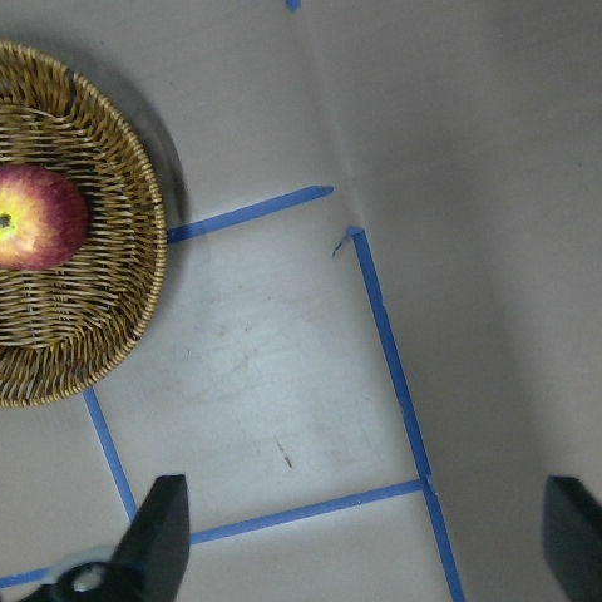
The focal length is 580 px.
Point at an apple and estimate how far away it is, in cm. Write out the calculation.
Location: (28, 222)
Opposite edges: (26, 268), (31, 164)
Size in pixels = sqrt((31 - 26)^2 + (268 - 164)^2) = 104 px
Real size: about 6.7 cm
Depth = focal length * real size / size in pixels = 580 * 6.7 / 104 = 37.4 cm
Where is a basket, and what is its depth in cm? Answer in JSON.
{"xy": [28, 337], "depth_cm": 44.5}
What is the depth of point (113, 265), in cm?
43.3
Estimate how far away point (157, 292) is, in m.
0.399
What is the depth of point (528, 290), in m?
0.420
